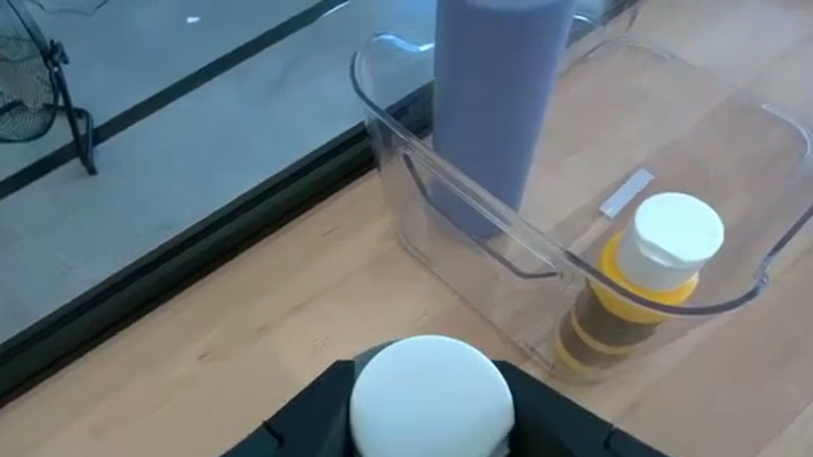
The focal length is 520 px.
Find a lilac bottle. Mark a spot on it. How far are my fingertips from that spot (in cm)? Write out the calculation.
Where the fingertips would meet: pixel (418, 384), depth: about 11.0 cm
Lilac bottle: pixel (502, 37), depth: about 17.7 cm
Forward = object depth - fingertip depth = 17.7 - 11.0 = 6.7 cm
Right of the fingertips: about 3.5 cm
Down from the fingertips: about -10.7 cm
Total distance = sqrt(forward^2 + right^2 + down^2) = sqrt(6.7^2 + 3.5^2 + (-10.7)^2) = 13.1 cm
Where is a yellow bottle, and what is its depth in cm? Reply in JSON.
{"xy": [656, 255], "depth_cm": 16.6}
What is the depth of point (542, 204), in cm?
29.6
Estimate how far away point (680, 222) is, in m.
0.17
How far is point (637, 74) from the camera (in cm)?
33.5
